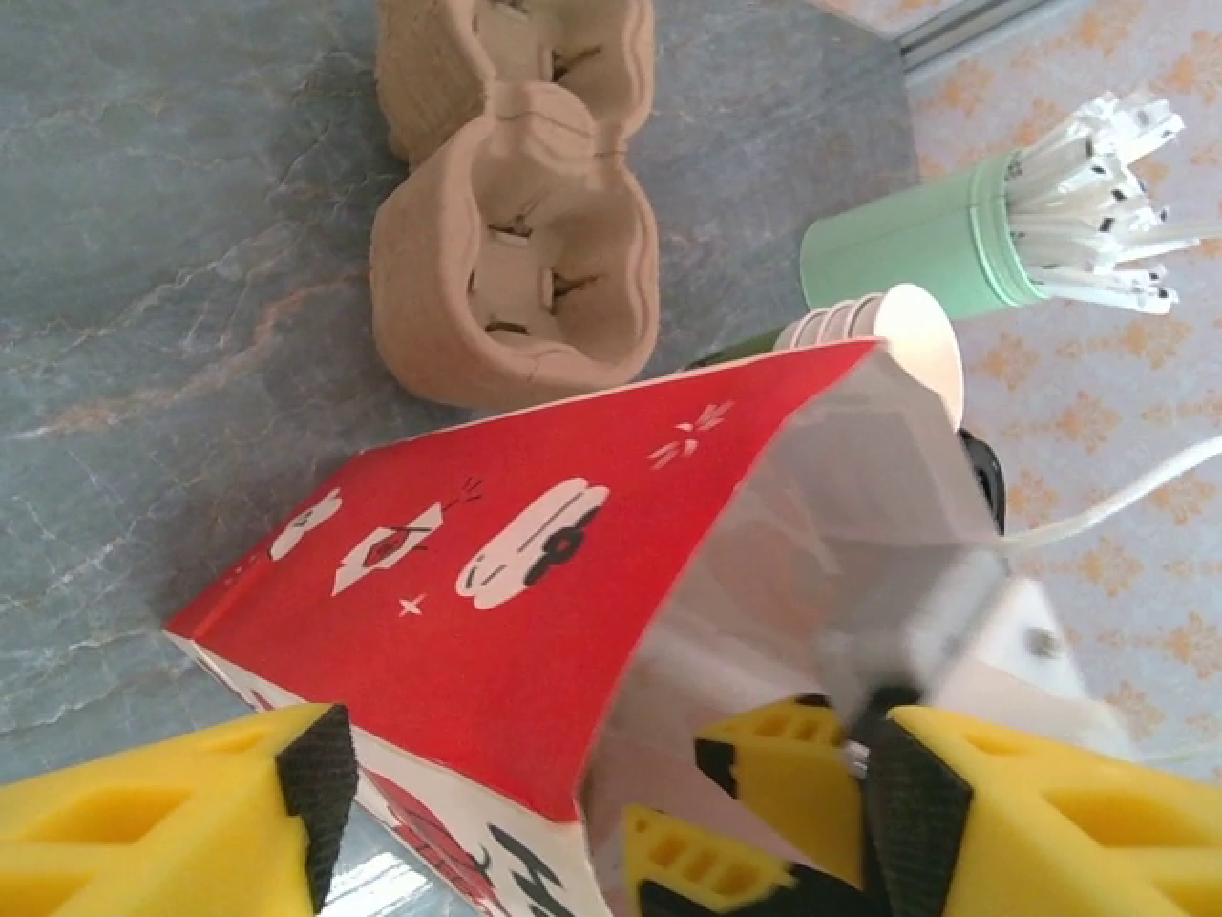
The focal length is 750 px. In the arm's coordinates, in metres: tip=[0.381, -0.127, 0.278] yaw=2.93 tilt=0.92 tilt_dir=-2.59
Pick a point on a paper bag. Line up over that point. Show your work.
Paper bag: pixel (537, 593)
Going straight down, the gripper lands at: (525, 717)
Offset right in the picture ≈ 0.018 m
Offset up in the picture ≈ 0.016 m
Picture right, in the arm's axes = (cos(yaw), sin(yaw)) = (cos(2.93), sin(2.93)) = (-0.978, 0.210)
Picture up, in the arm's axes = (-sin(yaw), cos(yaw)) = (-0.210, -0.978)
Move = offset right · picture right + offset up · picture up = 0.018 · (-0.978, 0.210) + 0.016 · (-0.210, -0.978) = (-0.021, -0.012) m
New position = tip + move = (0.381, -0.127) + (-0.021, -0.012) = (0.360, -0.139) m
Length of the move = √((-0.021)² + (-0.012)²) = 0.024 m
Lined up before moving (within 0.02 m)? 0.024 ≥ 0.02, so no
